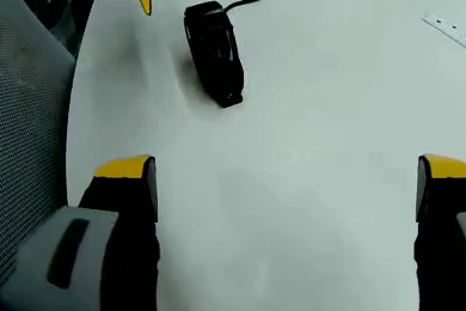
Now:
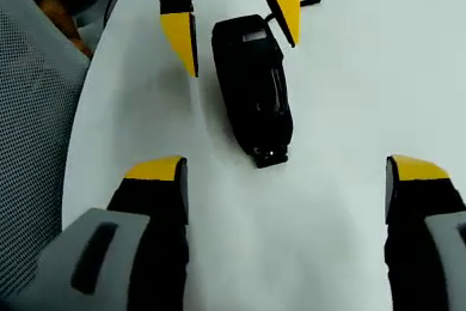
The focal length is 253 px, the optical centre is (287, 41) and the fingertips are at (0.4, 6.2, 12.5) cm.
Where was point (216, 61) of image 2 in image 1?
[188, 34]
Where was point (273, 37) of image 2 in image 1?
[227, 16]
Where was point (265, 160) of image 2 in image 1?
[227, 101]
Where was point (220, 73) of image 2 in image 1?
[191, 42]
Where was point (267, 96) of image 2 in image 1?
[225, 47]
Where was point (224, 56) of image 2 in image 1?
[198, 27]
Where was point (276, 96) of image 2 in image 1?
[231, 50]
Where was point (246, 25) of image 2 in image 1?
[208, 7]
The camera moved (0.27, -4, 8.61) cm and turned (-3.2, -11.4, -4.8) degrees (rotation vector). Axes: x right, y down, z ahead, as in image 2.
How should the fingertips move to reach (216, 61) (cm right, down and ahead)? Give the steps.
Match in image 1: (188, 34)
Lens distortion: small
Without the rotation = (188, 34) rotated by (3.2, 11.4, 4.8) degrees = (244, 15)
Disparity in y = 15 − 61 = -46 px
Pixels from centre = 15 − 41 = -26 px
Depth = (focal length × move down − pixels from centre × move ahead) / disparity = (253 × (-4) − (-26) × 8.61) / (-46) = (-1012 − (-223.86)) / (-46) = -788.14 / (-46) = 17.1 cm
Right of the camera = (x − centre x) × depth / focal length = (216 − 287) × 17.1 / 253 = -4.8 cm
Down from the camera = (y − centre y) × depth / focal length = (61 − 41) × 17.1 / 253 = 1.4 cm
Offset = (right, down, depth) − fingertips = (-4.8, 1.4, 17.1) − (0.4, 6.2, 12.5) = (-5.2, -4.8, 4.6) cm
Would closing now pinch that exact spot? no
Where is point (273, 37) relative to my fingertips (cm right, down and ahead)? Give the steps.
Match in image 1: (227, 16)
Lens distortion: small
Without the rotation = (227, 16) rotated by (3.2, 11.4, 4.8) degrees = (281, 0)
Disparity in y = 0 − 37 = -37 px
Pixels from centre = 0 − 41 = -41 px
Depth = (focal length × move down − pixels from centre × move ahead) / disparity = (253 × (-4) − (-41) × 8.61) / (-37) = (-1012 − (-353.01)) / (-37) = -658.99 / (-37) = 17.8 cm
Right of the camera = (x − centre x) × depth / focal length = (273 − 287) × 17.8 / 253 = -1.0 cm
Down from the camera = (y − centre y) × depth / focal length = (37 − 41) × 17.8 / 253 = -0.3 cm
Offset = (right, down, depth) − fingertips = (-1.0, -0.3, 17.8) − (0.4, 6.2, 12.5) = (-1.4, -6.5, 5.3) cm
Would closing now pinch that exact spot? no
